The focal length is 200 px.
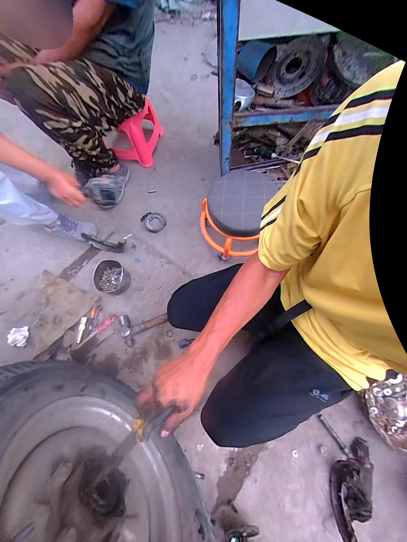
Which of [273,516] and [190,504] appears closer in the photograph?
[190,504]

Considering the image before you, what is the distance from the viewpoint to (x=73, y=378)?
0.430 meters

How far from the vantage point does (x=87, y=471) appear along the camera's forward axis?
337 millimetres

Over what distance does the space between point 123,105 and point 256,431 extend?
1159 millimetres

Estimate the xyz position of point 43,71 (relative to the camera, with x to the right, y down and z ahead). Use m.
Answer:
(-0.464, -0.581, 0.566)

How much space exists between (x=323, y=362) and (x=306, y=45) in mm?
957

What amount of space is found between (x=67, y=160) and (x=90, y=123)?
1.609 ft

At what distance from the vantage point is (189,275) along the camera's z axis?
86.4 centimetres

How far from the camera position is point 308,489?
633mm

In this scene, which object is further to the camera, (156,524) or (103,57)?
(103,57)

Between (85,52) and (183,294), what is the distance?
83.6 centimetres

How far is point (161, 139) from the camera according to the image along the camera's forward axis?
1099 mm

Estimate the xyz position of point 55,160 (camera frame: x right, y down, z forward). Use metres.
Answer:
(-0.821, -0.613, 1.080)

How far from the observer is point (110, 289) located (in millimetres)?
811

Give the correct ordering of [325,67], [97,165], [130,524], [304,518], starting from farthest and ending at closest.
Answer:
1. [97,165]
2. [304,518]
3. [325,67]
4. [130,524]

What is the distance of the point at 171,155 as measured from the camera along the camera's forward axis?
107.6 centimetres

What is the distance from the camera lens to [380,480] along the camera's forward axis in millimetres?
630

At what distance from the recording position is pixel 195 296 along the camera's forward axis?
0.654 m

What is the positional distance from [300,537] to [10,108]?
1.900 meters

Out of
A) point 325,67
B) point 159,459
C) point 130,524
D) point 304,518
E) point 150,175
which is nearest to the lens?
point 130,524

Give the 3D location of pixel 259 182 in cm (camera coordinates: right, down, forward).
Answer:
(21.8, -34.3, 75.3)

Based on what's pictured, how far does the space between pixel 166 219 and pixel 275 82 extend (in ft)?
2.138
